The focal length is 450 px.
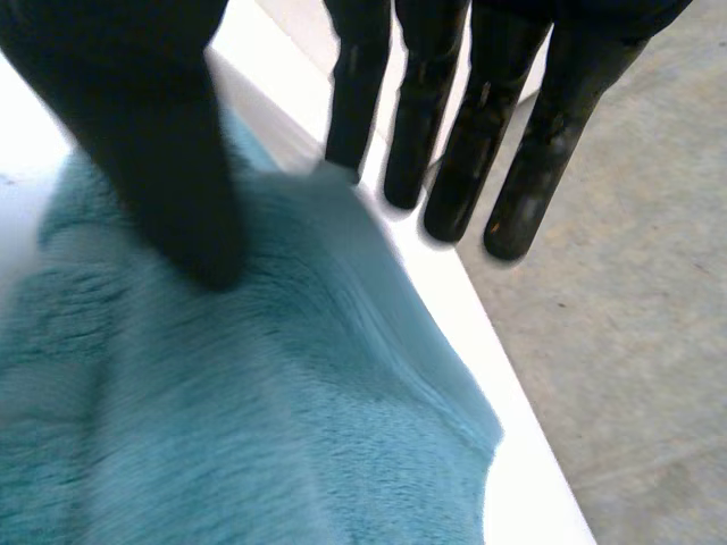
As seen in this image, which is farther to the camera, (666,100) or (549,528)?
(666,100)

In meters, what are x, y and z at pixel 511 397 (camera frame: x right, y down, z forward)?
(0.183, 0.155, 0.536)

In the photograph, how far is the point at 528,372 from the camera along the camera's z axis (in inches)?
24.14

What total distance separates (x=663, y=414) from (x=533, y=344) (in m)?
0.169

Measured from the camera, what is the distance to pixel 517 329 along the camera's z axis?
645 millimetres

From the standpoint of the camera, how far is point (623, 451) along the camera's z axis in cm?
51.9

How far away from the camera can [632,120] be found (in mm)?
663

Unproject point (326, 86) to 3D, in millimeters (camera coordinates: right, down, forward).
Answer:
(-46, -253, 620)

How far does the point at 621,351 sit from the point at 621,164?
27.7 centimetres

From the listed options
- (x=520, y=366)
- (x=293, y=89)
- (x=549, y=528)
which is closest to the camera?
(x=549, y=528)

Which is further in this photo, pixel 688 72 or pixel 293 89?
pixel 688 72

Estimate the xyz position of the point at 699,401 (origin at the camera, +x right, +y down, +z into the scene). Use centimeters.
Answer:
(38.0, 14.8, 49.6)

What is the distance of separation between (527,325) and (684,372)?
0.622ft

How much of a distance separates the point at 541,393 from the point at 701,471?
0.180m

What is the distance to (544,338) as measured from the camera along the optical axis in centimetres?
61.8

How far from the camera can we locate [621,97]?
0.687m

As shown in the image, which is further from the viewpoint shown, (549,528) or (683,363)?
(683,363)

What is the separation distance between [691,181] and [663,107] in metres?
0.132

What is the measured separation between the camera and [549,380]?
0.595m

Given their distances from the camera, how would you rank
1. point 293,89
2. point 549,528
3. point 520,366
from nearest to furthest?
point 549,528 < point 293,89 < point 520,366

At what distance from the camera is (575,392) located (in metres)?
0.572

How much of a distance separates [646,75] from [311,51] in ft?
1.667

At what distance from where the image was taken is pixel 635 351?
1.803 feet
